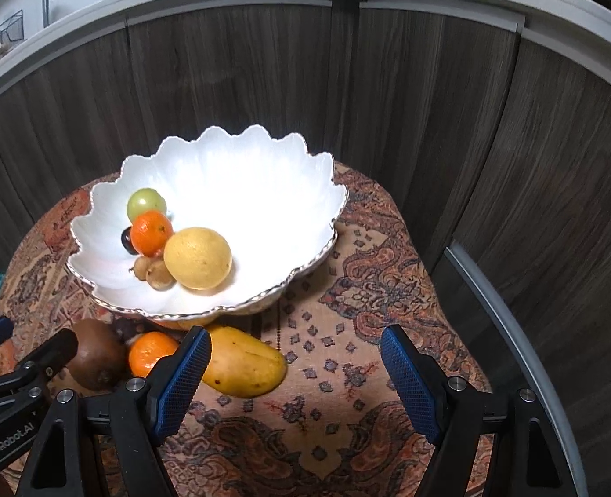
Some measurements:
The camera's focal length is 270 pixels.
camera range to the spot at pixel (302, 301) (millimetres): 236
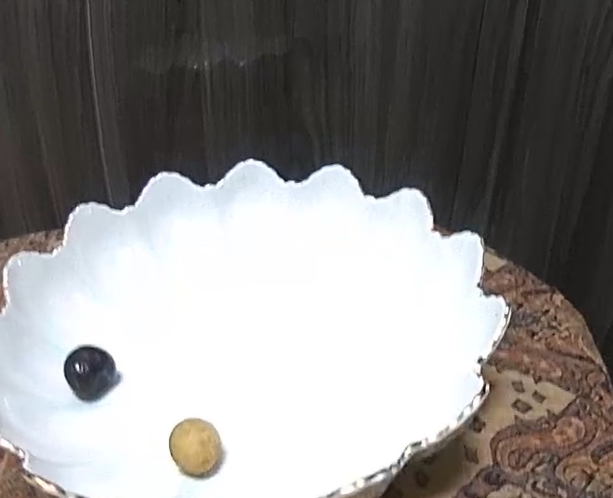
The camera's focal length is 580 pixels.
camera range to the spot at pixel (97, 172) (millimetres): 587
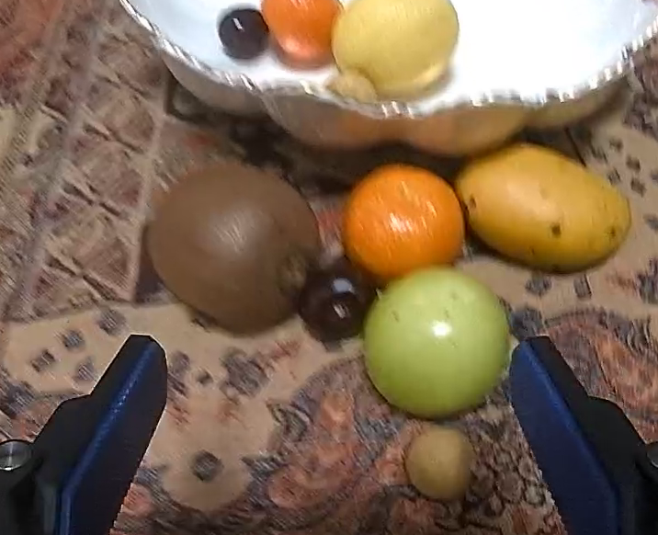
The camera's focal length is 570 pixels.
camera range to the spot at pixel (592, 207) (millimetres): 199
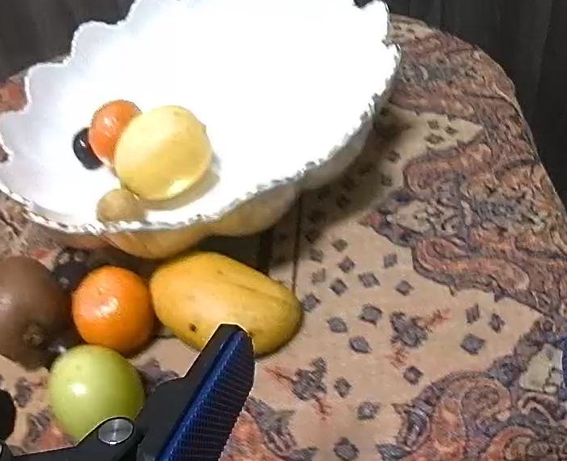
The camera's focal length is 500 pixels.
camera range to the spot at pixel (384, 409) (millimetres): 207
